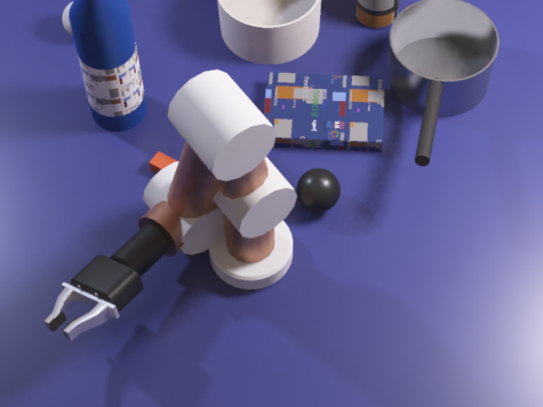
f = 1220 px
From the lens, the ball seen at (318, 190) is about one hundred seventy-nine centimetres away.
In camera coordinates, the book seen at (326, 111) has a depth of one hundred ninety-one centimetres.
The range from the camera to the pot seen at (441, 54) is one hundred ninety-nine centimetres.
